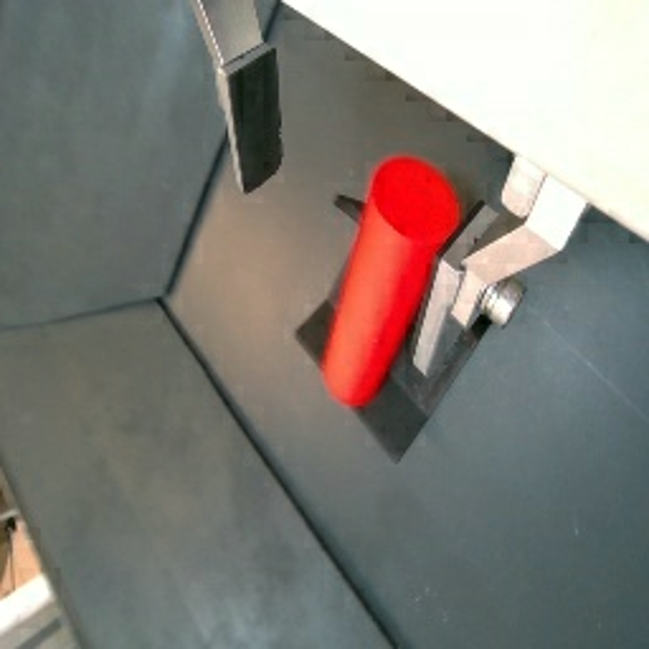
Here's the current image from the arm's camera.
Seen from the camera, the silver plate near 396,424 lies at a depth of 323 millimeters.
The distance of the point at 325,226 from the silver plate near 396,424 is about 147 millimeters.
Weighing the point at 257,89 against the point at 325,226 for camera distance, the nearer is the point at 257,89.
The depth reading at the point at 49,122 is 384 millimeters.
